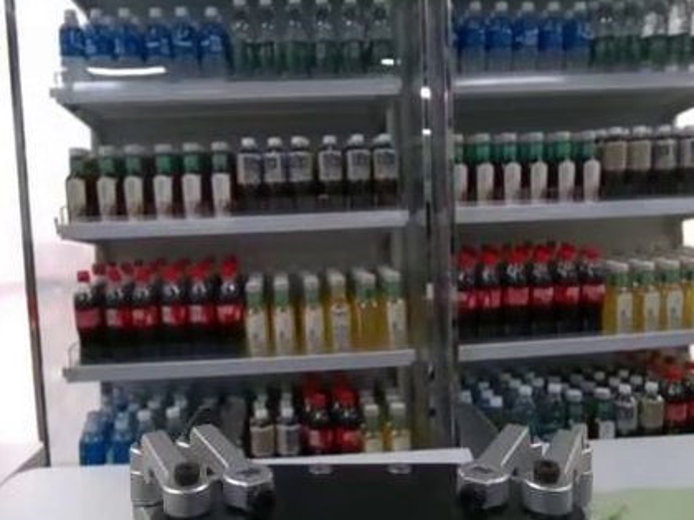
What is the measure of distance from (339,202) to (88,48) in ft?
2.393

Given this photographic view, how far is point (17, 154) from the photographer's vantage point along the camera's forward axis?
1.174m

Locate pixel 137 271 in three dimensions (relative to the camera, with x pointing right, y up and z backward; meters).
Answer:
(-0.533, -0.030, -1.355)

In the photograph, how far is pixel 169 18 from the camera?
1.410 metres

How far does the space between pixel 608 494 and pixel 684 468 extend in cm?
11.8

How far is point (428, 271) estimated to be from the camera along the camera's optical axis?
51.94 inches

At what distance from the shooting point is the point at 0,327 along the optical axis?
183.4 cm

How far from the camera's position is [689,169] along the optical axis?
1.510m

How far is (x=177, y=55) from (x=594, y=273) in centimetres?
121.6

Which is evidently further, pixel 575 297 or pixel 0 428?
pixel 0 428

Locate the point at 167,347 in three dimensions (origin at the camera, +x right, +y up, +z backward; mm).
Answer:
(-450, -219, -1330)

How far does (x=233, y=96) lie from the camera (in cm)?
133.1

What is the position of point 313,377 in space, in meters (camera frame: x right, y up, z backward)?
(-0.099, -0.335, -1.537)

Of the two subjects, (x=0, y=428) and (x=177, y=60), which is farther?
(x=0, y=428)

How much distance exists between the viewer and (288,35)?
4.544ft

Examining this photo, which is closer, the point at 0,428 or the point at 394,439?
the point at 394,439

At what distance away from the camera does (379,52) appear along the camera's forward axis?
1.429 m

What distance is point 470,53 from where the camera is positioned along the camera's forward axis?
148.0 cm

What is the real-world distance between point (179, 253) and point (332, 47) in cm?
72.0

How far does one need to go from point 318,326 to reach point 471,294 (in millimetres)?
408

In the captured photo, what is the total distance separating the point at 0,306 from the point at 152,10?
1169mm
